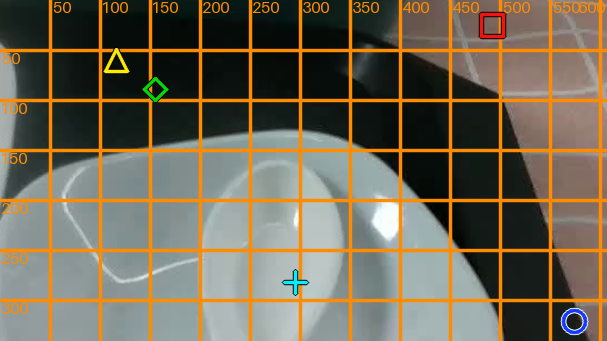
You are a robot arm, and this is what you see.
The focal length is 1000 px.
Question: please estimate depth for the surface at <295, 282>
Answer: The camera is 308 mm from the surface at <295, 282>.

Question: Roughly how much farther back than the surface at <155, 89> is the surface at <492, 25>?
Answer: Roughly 71 mm.

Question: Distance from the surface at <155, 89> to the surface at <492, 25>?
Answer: ~167 mm

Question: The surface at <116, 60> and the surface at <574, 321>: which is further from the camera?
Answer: The surface at <116, 60> is deeper.

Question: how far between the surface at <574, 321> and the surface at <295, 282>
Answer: Looks like 83 mm.

